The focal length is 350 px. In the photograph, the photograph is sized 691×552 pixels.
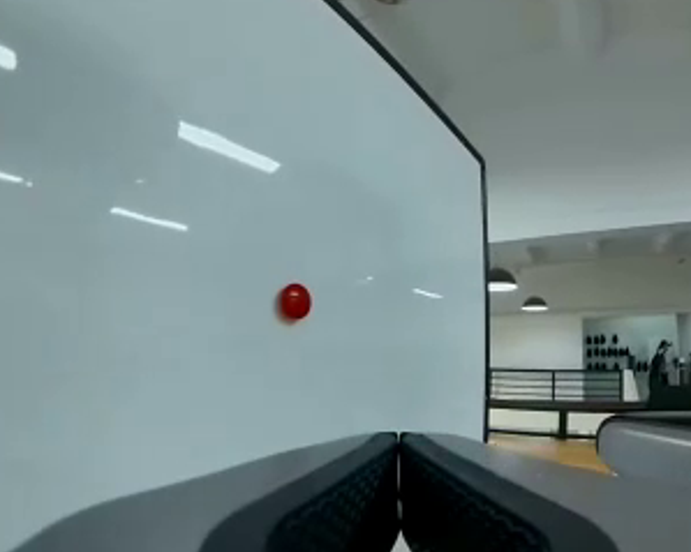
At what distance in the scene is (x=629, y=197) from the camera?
1.939m

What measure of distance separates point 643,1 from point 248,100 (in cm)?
303.1

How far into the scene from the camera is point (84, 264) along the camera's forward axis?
18.1 centimetres

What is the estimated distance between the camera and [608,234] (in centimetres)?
205.8

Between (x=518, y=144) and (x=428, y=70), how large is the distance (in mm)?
975

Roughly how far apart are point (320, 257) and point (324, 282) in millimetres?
23

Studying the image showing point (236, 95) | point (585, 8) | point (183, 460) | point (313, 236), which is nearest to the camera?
point (183, 460)

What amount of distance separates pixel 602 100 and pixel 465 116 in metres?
1.194

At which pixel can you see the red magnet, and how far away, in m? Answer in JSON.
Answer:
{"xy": [294, 303], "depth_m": 0.285}

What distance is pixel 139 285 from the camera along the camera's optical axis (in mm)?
205

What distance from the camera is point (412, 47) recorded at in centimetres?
232.5

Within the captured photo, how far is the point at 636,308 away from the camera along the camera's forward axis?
4.107 meters

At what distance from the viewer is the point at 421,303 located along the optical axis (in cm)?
43.2

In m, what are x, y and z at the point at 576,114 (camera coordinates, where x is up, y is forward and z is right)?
(1.306, 2.228, 1.805)

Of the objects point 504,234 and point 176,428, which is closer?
point 176,428

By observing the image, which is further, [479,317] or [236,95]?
[479,317]

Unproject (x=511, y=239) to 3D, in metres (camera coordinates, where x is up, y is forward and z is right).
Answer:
(0.287, 2.503, 1.290)

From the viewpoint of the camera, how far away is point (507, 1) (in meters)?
1.769
